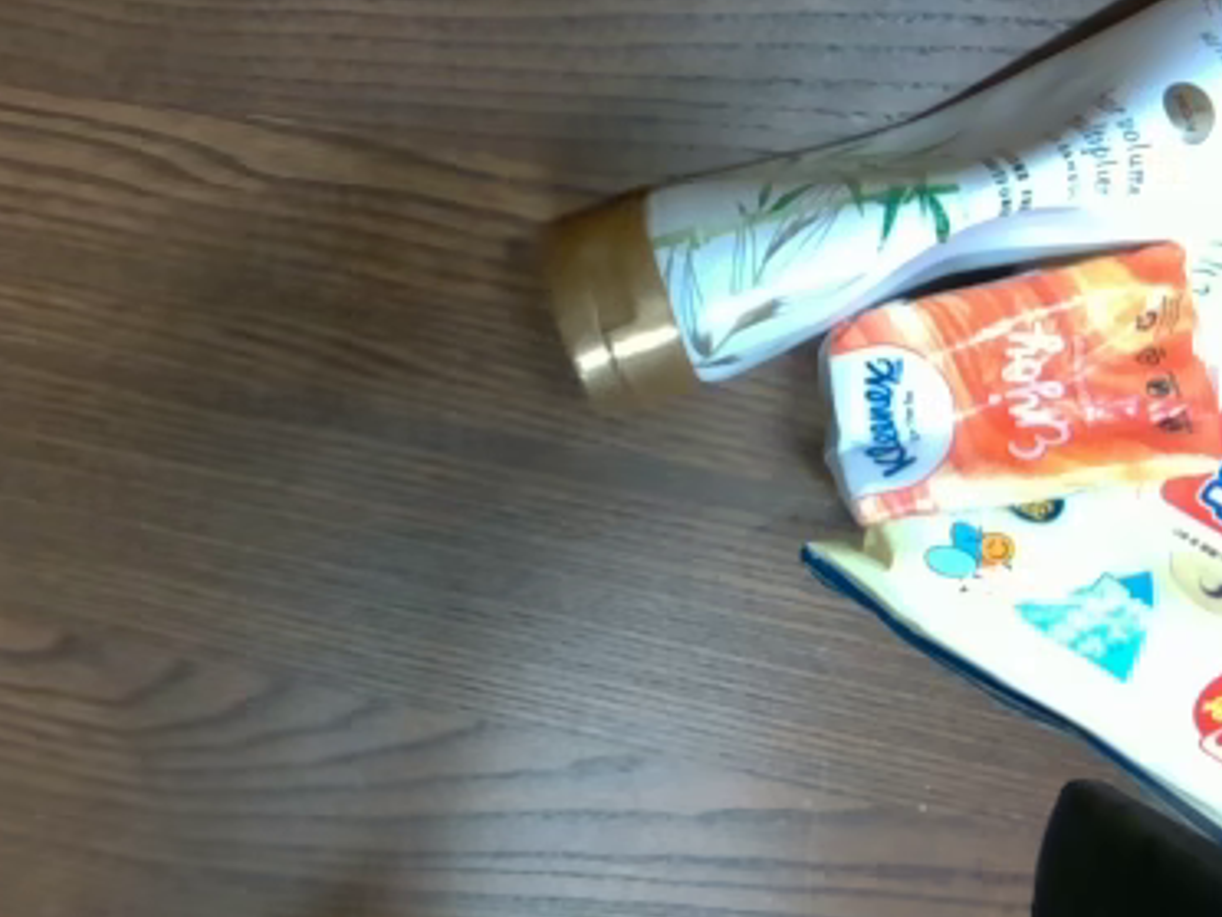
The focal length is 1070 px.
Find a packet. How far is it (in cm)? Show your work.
Pixel: (1023, 392)
Edges: (996, 284), (1034, 498)
Size in the image = sqrt((1034 - 996)^2 + (498 - 284)^2) = 217 px
Actual size ≈ 4.8 cm
Distance from the camera = focal length * actual size / size in the image = 1070 * 4.8 / 217 = 23.7 cm
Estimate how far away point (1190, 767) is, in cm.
25.5
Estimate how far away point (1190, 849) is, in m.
0.078
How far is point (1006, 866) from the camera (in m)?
0.315
